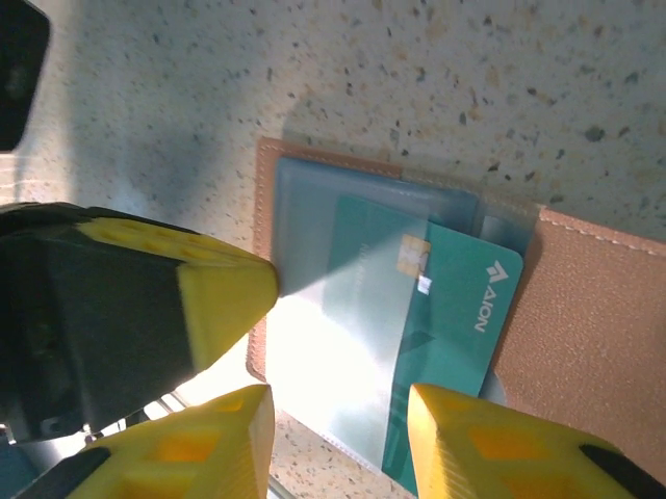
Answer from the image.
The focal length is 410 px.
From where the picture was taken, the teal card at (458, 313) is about 12cm away.
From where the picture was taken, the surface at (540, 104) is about 10cm away.
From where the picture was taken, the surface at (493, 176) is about 11cm away.
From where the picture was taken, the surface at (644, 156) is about 9cm away.
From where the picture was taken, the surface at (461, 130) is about 11cm away.
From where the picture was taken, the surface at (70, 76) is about 24cm away.
